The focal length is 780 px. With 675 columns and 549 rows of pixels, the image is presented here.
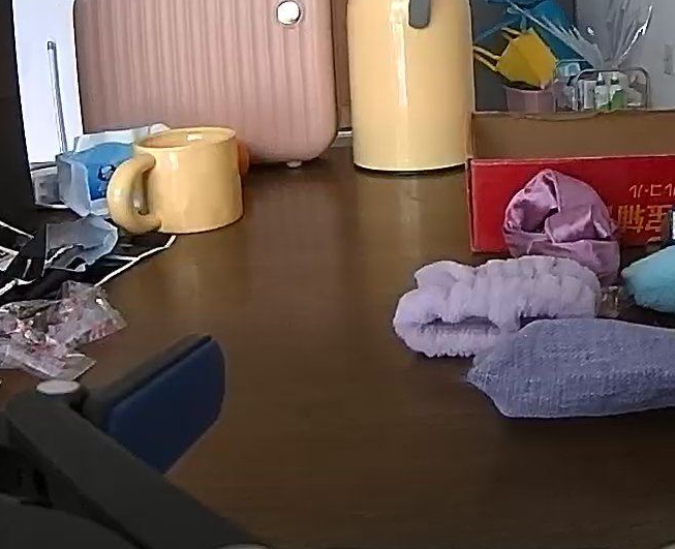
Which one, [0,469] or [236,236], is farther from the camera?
[236,236]

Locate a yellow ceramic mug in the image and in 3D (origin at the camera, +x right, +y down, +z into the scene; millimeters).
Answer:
(188,180), at (-129, -78, 656)

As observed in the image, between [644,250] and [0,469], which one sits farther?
[644,250]

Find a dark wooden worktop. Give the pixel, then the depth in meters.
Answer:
(312, 286), 0.533 meters

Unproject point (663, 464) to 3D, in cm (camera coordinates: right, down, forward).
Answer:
(13.2, 8.4, 29.7)

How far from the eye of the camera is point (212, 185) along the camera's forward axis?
66.9 cm

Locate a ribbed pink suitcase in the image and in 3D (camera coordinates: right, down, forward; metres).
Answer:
[209,59], at (-0.148, -0.234, 0.835)

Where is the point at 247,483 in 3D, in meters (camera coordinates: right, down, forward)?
(-0.040, 0.090, 0.322)

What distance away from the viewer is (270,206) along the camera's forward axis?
29.44 inches

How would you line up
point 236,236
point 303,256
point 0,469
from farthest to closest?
1. point 236,236
2. point 303,256
3. point 0,469

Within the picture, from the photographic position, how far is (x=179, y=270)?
1.915 ft

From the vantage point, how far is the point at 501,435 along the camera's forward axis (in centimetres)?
33.9

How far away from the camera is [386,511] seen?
0.977ft

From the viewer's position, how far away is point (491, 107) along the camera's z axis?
132.70 inches

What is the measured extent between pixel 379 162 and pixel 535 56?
7.478 feet

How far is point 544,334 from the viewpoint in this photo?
13.12 inches

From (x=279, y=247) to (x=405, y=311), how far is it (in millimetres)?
231

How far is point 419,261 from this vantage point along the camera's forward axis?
0.567 metres

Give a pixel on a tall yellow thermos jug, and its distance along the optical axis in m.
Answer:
(410, 59), 0.784 m

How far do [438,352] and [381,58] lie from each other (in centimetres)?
46.5

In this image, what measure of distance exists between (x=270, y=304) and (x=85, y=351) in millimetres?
127
